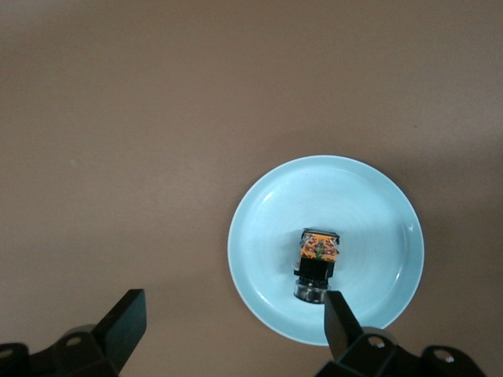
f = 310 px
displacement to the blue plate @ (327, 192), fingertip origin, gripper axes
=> Right by 3.3 in / up by 1.9 in / forward by 5.7 in
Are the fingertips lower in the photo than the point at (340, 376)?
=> No
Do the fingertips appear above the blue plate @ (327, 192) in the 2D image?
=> No
